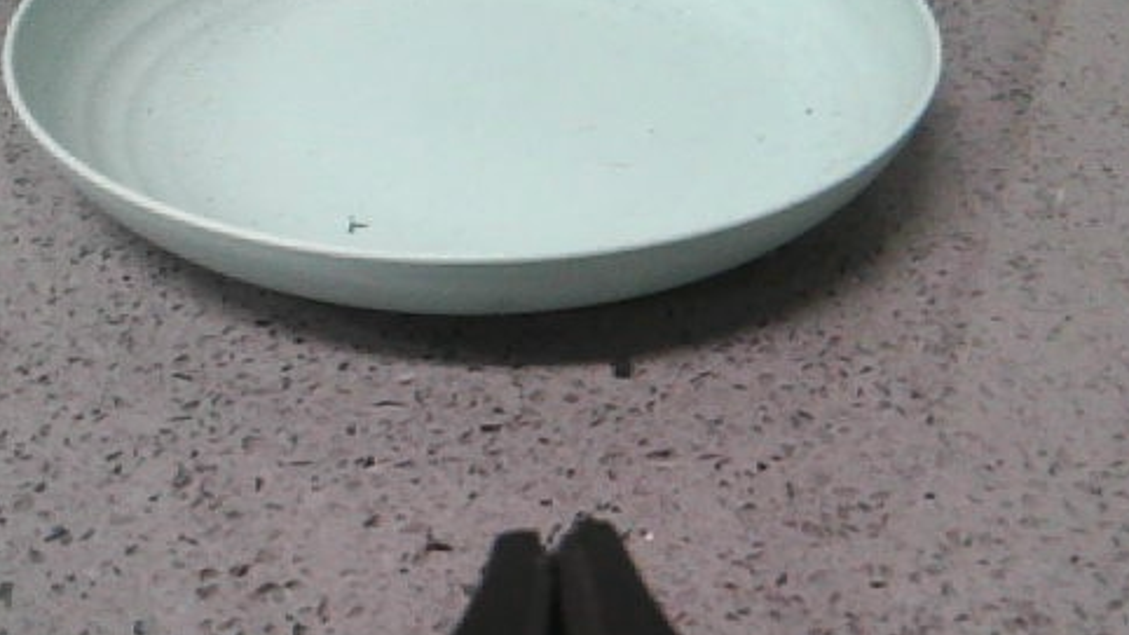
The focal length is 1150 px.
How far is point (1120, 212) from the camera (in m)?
0.249
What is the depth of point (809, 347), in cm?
21.0
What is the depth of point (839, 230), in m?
0.240
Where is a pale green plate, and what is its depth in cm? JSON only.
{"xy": [436, 85], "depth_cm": 27.9}
